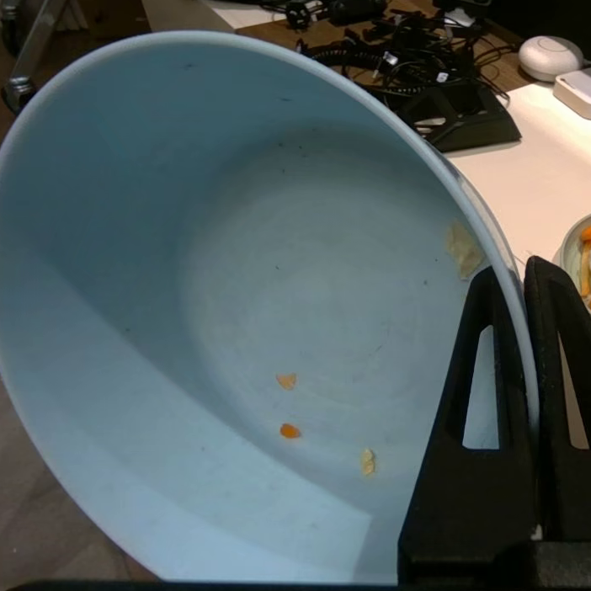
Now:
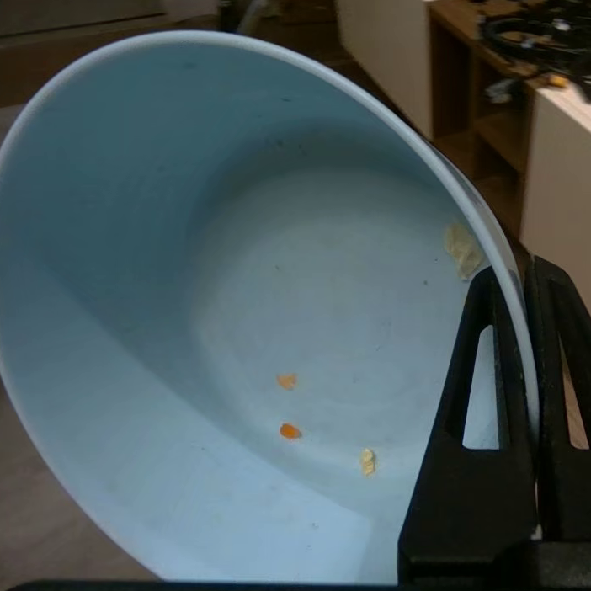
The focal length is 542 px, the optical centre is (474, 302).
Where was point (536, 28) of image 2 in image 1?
[363, 62]
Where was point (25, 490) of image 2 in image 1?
out of view
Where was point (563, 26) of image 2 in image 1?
[393, 60]
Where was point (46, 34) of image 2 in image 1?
out of view
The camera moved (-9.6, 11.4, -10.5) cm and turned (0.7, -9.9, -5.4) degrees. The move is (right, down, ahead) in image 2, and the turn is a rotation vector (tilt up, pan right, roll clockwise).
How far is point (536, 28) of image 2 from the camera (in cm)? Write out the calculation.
Same point in image 1: (363, 62)
Lens distortion: small
With the camera's turn undone = (363, 62) rotated by (-0.7, 9.9, 5.4) degrees = (480, 69)
Parallax in x = 480 - 536 = -56 px
Pixels from centre = 480 - 474 = 6 px
Depth = (focal length * move right - pixels from centre * move ahead) / parallax = (542 * (-9.6) - 6 * (-10.5)) / (-56) = (-5203.2 - (-63)) / (-56) = -5140.2 / (-56) = 91.8 cm
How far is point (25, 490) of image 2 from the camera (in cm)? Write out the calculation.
Same point in image 1: out of view, so can't triangulate
Depth ~ 78.5 cm
